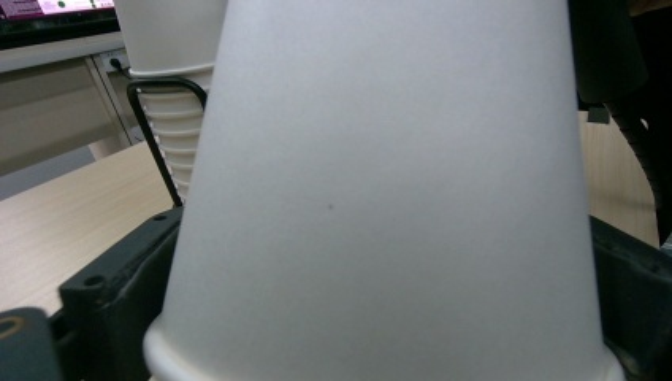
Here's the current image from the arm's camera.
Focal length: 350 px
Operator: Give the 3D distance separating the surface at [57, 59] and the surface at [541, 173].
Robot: about 185.1 cm
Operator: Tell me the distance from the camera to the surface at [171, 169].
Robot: about 27.9 cm
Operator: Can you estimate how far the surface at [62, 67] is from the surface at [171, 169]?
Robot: about 160.6 cm
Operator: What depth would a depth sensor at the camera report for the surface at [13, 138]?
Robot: about 137.3 cm
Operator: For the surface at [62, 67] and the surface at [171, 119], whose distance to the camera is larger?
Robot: the surface at [62, 67]
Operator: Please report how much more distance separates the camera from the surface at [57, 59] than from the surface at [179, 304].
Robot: about 132.7 cm
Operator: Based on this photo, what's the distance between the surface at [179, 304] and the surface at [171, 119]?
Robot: about 21.6 cm
